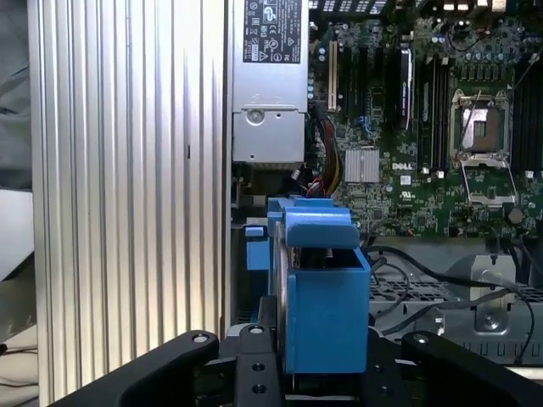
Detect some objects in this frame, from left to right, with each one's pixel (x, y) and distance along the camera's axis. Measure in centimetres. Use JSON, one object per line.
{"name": "silver power supply", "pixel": [271, 36], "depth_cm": 29.0}
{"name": "black cable", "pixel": [372, 231], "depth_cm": 43.5}
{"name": "black cable", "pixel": [381, 249], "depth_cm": 44.4}
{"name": "black cable", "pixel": [381, 262], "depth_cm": 45.2}
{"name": "black cable", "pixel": [419, 314], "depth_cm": 34.8}
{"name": "green computer motherboard", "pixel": [422, 185], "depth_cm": 43.8}

